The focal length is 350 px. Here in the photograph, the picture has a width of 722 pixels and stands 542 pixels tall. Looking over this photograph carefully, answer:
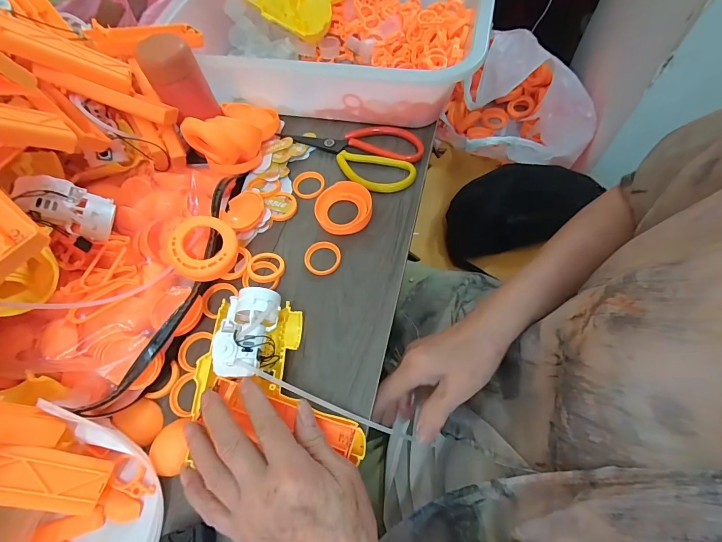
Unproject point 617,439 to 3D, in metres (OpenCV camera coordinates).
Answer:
(0.128, 0.084, 0.173)

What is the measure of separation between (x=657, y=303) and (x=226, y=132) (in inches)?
14.25

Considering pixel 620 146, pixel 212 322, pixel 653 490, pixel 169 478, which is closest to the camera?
pixel 653 490

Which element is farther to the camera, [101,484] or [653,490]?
[101,484]

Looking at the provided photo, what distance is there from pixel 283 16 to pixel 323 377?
0.51 m

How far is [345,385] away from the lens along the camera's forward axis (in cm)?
28.5

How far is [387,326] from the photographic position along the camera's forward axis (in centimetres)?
31.0

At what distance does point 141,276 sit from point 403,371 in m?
0.24

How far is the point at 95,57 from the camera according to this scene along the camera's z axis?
323 millimetres

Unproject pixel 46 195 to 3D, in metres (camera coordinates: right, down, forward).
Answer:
(-0.262, -0.063, 0.290)

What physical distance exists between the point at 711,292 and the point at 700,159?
4.07 inches

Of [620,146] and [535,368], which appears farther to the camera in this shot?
[620,146]

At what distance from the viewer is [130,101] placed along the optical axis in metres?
0.33

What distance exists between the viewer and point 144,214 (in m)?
0.34

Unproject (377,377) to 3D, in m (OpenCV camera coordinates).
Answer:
(0.014, 0.089, 0.291)

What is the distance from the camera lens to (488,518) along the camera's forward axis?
25.0cm

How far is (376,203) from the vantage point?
1.205 feet

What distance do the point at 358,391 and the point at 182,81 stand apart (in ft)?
1.12

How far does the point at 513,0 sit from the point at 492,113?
297mm

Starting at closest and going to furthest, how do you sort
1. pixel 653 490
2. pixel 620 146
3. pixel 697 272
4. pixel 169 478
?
pixel 653 490 < pixel 697 272 < pixel 169 478 < pixel 620 146

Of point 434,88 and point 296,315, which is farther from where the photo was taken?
point 434,88

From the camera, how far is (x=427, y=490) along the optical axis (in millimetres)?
331

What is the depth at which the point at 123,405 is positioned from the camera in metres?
0.27
